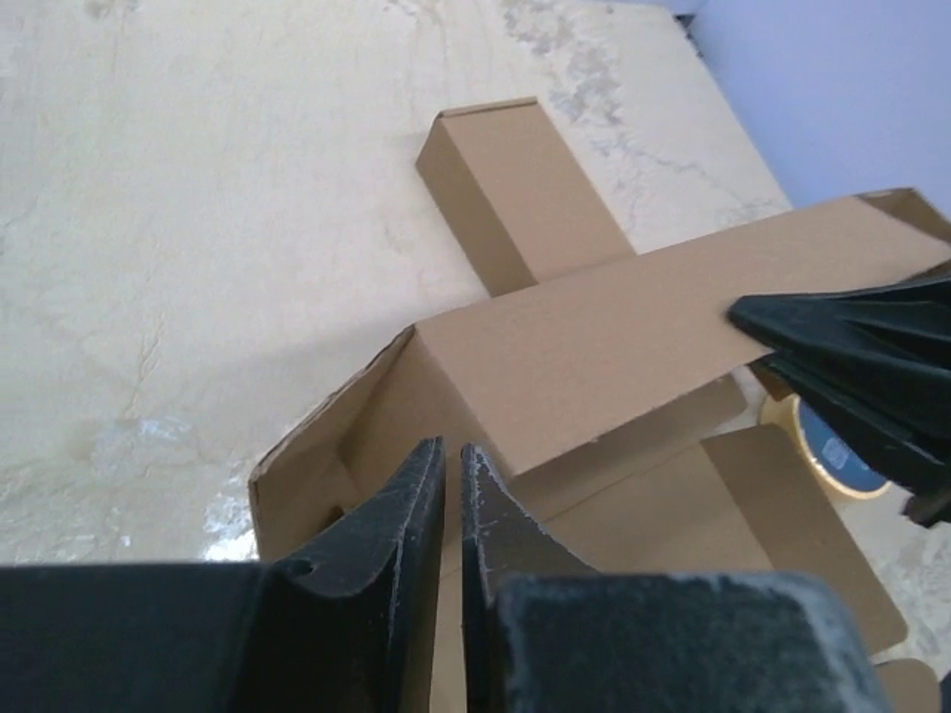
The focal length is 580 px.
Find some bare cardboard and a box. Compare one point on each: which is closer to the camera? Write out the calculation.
Bare cardboard: at (516, 199), depth: about 39.3 cm
Box: at (589, 379), depth: about 17.3 cm
Comparison: 17.3 < 39.3
Answer: box
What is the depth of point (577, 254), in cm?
39.4
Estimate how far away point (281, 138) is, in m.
0.405
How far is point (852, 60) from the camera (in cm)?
57.8
